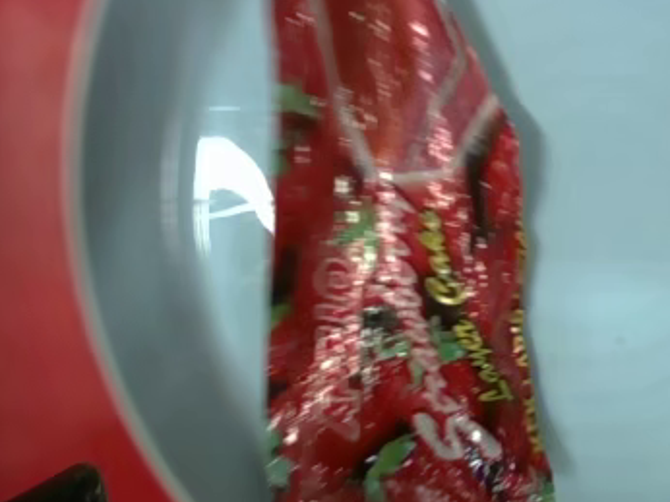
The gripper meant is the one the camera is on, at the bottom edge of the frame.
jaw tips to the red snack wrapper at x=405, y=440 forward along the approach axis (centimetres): 2
